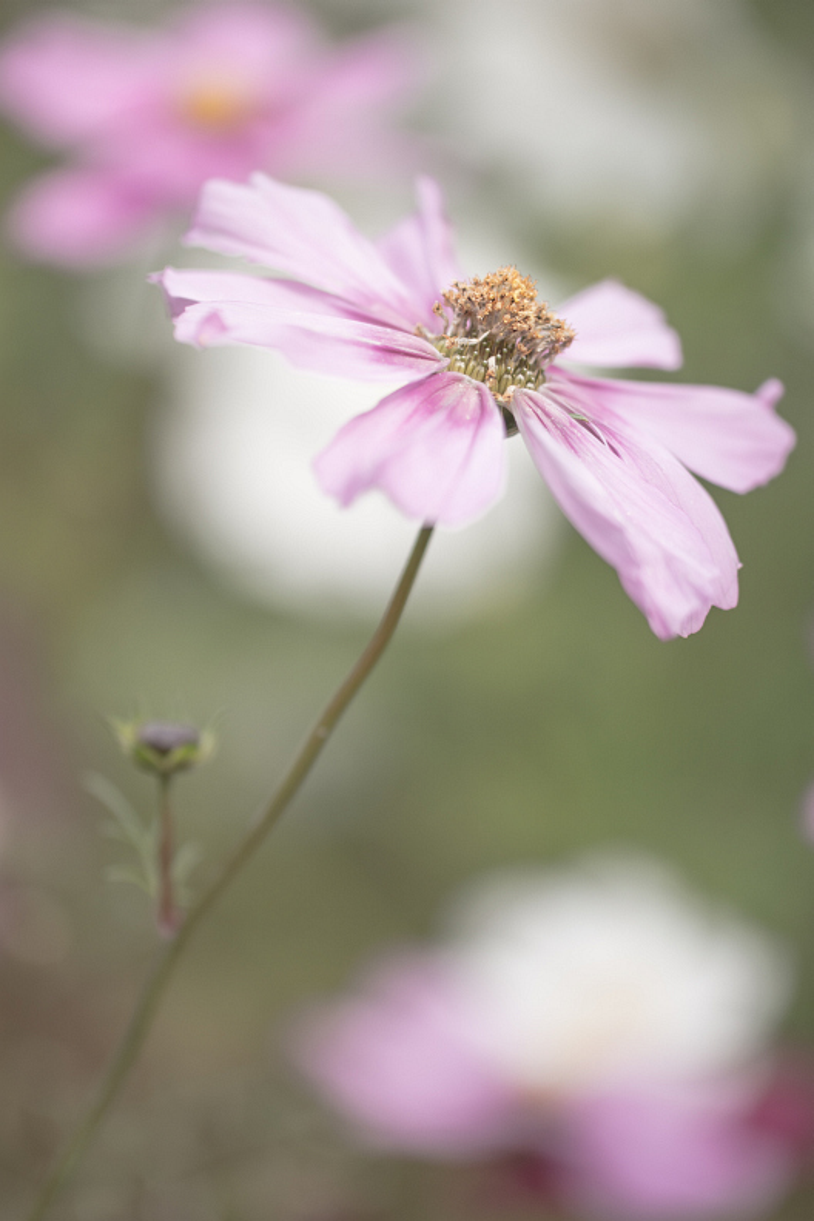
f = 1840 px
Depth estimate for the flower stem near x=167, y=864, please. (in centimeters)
Looks like 20.8 cm.

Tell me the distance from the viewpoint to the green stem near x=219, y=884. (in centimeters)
Around 19.4 cm.

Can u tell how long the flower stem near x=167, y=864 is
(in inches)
close to 0.7 in

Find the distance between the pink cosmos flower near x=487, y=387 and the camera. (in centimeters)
The pink cosmos flower near x=487, y=387 sits about 21.6 cm away.

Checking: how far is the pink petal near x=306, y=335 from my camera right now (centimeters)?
I'd estimate 19.6 cm.

